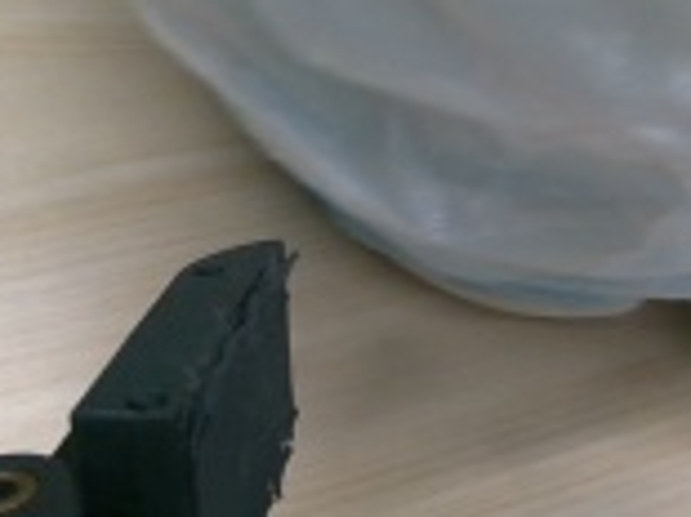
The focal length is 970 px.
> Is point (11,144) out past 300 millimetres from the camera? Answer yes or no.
No
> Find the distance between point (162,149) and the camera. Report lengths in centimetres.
19.1
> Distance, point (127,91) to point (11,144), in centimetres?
2.5
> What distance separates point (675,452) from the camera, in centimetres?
16.5
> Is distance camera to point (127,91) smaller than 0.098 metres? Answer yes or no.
No
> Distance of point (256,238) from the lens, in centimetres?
18.2
